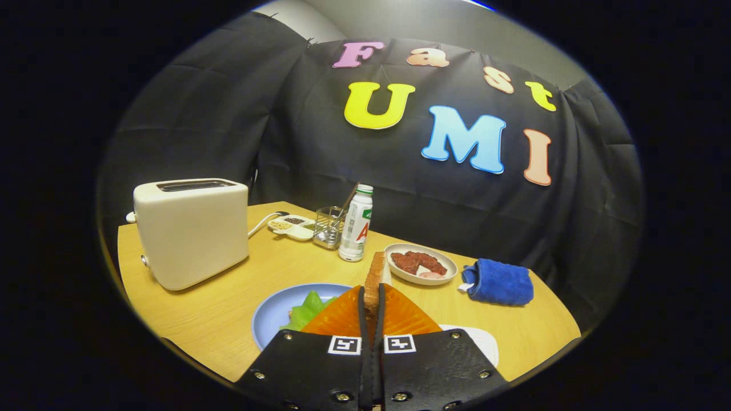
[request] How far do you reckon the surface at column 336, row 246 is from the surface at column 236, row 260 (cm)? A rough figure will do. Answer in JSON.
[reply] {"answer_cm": 25}
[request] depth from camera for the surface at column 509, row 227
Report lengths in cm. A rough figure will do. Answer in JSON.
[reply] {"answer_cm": 63}
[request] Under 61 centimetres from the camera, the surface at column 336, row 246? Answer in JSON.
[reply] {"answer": true}
